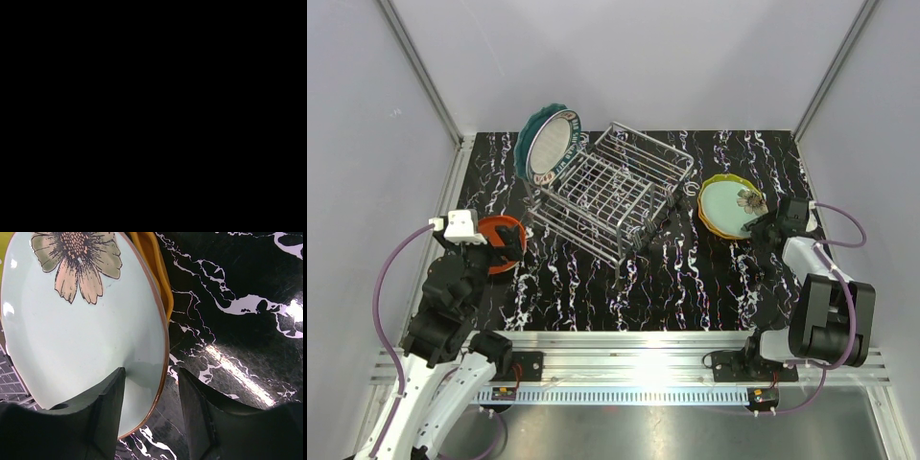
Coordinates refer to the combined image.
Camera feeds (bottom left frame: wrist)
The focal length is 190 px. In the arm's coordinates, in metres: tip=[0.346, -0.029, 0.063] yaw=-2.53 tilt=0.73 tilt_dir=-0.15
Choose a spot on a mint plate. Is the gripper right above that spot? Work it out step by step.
Mint plate: pixel (71, 337)
Where the gripper would land: (151, 372)
Offset right in the picture ~ -0.086 m
Offset up in the picture ~ 0.016 m
Picture right, in the arm's axes = (cos(yaw), sin(yaw)) = (cos(-2.53), sin(-2.53)) = (-0.819, -0.574)
Picture up, in the arm's axes = (-sin(yaw), cos(yaw)) = (0.574, -0.819)
Move = offset right * picture right + offset up * picture up = -0.086 * (-0.819, -0.574) + 0.016 * (0.574, -0.819) = (0.080, 0.036) m
Target = tip + move = (0.346, -0.029) + (0.080, 0.036) = (0.426, 0.007) m
Length of the move = sqrt(0.080**2 + 0.036**2) = 0.088 m
Lined up (within 0.02 m)? 0.088 >= 0.02, so no
